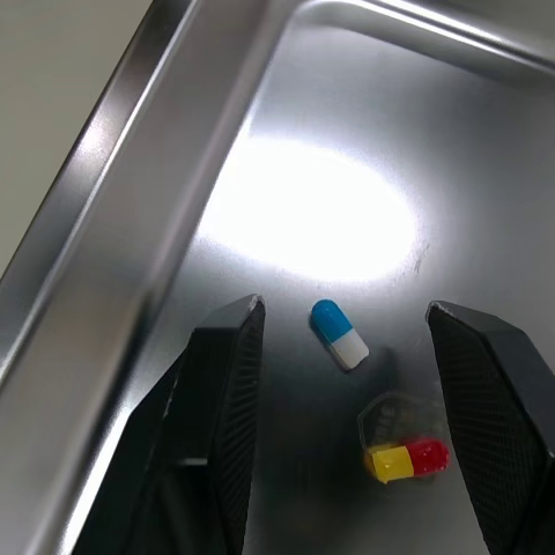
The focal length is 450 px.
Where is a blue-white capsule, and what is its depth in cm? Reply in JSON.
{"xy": [337, 330], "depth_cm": 11.8}
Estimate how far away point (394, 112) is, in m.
0.141
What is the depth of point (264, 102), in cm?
13.7
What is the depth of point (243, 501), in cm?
8.5
